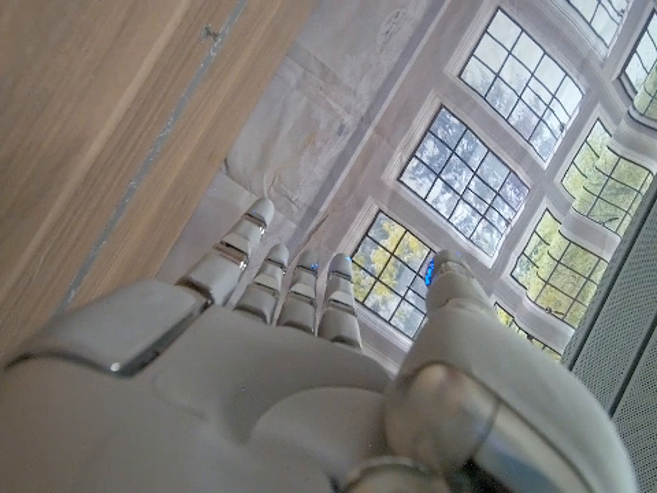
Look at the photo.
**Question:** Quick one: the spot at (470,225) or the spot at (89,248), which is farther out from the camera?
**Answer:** The spot at (470,225).

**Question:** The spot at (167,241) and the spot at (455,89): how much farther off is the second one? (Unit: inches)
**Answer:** 5.7 in.

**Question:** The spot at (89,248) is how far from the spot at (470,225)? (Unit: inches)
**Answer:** 25.3 in.

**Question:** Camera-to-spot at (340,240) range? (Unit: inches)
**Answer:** 23.2 in.

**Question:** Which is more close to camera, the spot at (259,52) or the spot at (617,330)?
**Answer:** The spot at (259,52).

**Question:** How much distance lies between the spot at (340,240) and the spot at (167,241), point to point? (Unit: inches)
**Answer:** 11.9 in.

